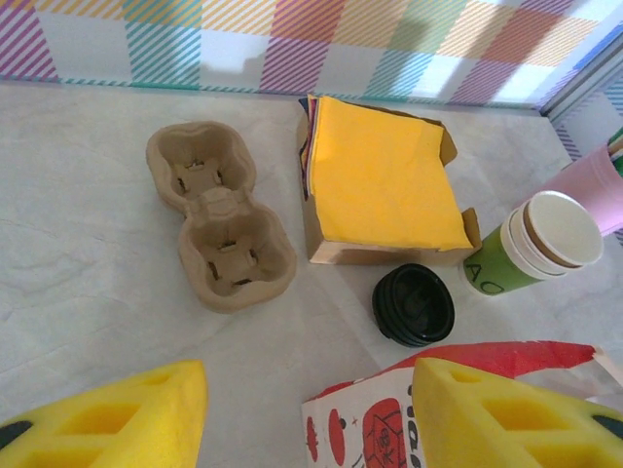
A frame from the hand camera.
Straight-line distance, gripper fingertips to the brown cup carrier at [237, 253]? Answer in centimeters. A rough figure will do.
33
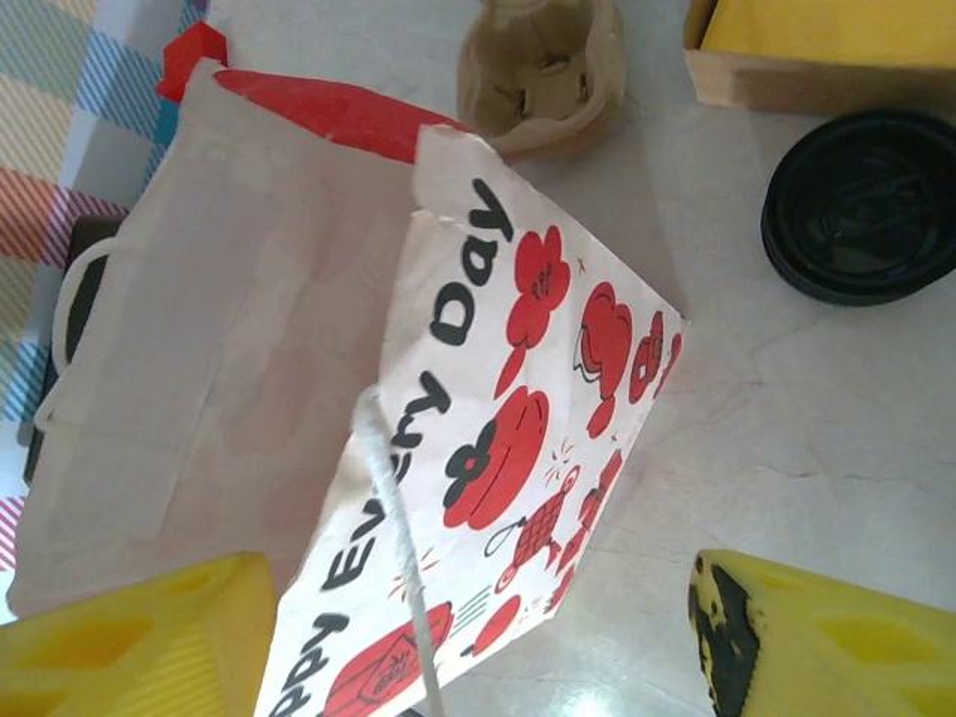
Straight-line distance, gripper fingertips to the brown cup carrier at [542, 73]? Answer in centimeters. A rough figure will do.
39
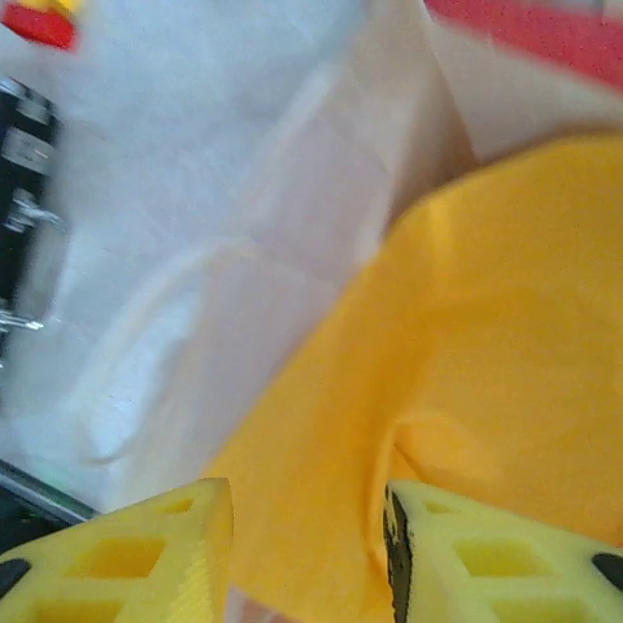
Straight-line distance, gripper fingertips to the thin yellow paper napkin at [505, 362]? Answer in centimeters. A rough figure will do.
12
